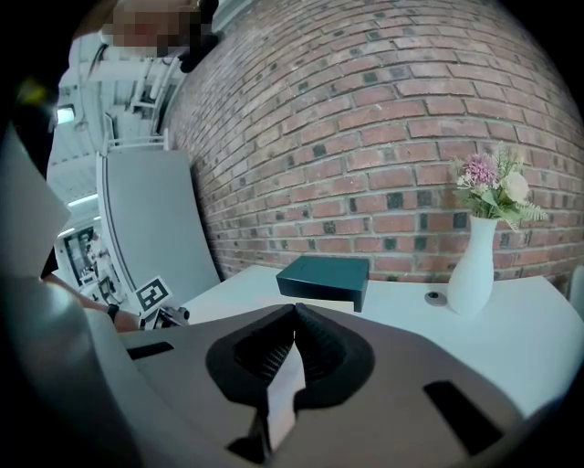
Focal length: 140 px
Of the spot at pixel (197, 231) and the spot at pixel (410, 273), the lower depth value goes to the spot at pixel (410, 273).
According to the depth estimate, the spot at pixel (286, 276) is 0.39 metres from the camera.
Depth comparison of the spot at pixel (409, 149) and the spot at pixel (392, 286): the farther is the spot at pixel (392, 286).
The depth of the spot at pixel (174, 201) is 0.67 metres.
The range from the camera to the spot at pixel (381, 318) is 0.26 metres.
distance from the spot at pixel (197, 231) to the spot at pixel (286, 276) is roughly 0.74 metres
